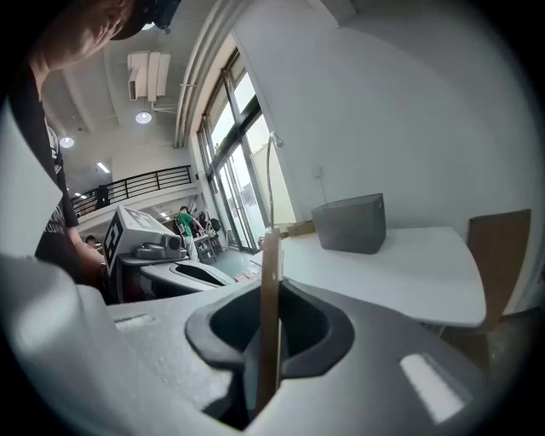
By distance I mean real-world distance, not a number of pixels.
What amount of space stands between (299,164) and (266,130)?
1.104 m

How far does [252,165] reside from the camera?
7.395 ft

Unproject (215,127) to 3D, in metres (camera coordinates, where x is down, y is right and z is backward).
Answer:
(-2.579, -1.662, -3.092)

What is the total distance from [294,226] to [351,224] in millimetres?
669

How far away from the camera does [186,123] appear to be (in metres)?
3.732

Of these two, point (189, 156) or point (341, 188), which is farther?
point (189, 156)

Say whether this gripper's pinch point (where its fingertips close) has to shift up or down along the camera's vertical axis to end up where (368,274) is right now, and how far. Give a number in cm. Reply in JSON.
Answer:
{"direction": "down", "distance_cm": 16.7}

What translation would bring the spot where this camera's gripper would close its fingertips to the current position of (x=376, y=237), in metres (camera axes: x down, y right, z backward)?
(0.039, 0.464, -0.366)

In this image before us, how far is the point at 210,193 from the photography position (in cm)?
419.4

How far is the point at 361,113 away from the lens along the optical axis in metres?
0.663

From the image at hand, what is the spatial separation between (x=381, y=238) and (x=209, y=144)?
457.4 cm

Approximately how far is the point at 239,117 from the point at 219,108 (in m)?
1.536

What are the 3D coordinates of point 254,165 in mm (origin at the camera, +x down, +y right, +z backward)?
(-931, -351, -2248)

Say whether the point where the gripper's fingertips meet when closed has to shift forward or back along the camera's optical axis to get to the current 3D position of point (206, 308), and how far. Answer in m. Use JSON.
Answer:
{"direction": "back", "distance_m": 0.048}

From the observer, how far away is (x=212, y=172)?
3.859m

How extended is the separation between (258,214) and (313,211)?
196.0cm

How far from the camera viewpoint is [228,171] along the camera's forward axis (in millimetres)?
3006

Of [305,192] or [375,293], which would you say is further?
[305,192]

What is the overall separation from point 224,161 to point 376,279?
11.689ft

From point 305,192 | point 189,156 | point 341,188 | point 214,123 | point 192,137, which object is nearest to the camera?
point 341,188

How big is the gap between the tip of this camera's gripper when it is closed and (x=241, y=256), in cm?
340.8

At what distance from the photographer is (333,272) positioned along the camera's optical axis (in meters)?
0.492

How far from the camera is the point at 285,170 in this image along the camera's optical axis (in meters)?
1.326

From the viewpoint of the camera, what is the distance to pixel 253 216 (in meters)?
2.755

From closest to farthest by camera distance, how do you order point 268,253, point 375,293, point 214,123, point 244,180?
point 268,253
point 375,293
point 244,180
point 214,123

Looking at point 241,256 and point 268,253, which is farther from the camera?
point 241,256

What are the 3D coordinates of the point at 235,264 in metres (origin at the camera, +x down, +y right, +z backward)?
(1.133, -0.888, -2.840)
